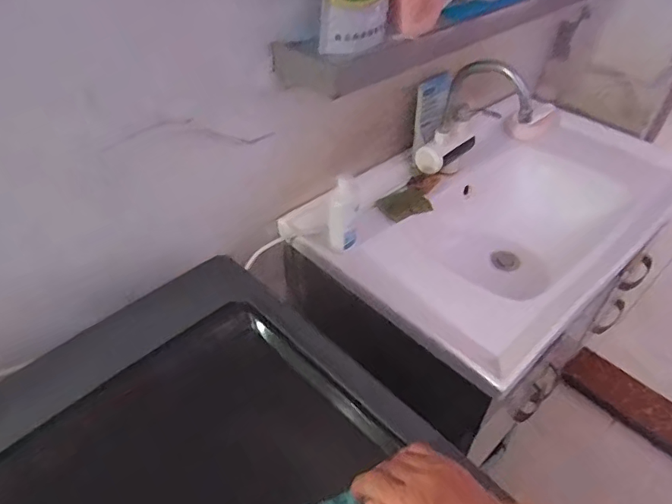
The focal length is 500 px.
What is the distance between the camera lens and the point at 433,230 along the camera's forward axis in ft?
2.981

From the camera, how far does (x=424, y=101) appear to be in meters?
0.937

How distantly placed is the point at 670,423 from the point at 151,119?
153.5 cm

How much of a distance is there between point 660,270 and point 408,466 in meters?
1.870

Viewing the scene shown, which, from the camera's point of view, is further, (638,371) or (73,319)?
(638,371)

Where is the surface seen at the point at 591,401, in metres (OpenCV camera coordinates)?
(0.739, 0.434, 1.446)

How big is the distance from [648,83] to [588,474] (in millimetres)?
999

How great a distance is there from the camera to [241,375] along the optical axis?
2.219ft

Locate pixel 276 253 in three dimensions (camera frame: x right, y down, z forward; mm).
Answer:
(-112, 4, 944)

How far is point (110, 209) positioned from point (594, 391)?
140.8cm

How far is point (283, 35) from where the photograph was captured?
2.192 feet

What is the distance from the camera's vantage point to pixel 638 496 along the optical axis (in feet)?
4.271

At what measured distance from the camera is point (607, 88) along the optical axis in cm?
112.6

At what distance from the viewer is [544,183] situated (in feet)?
3.526

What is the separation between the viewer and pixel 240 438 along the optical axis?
25.72 inches

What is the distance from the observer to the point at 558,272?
108.8 cm

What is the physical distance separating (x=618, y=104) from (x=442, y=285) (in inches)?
26.85

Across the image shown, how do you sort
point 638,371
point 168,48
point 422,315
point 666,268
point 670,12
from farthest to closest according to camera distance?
point 666,268, point 638,371, point 670,12, point 422,315, point 168,48

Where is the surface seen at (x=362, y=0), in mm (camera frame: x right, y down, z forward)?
(34, -321, 636)

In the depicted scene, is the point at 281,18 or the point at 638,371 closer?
the point at 281,18

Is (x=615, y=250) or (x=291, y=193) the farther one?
(x=615, y=250)

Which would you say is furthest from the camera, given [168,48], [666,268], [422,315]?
[666,268]

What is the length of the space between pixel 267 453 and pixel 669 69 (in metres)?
1.081
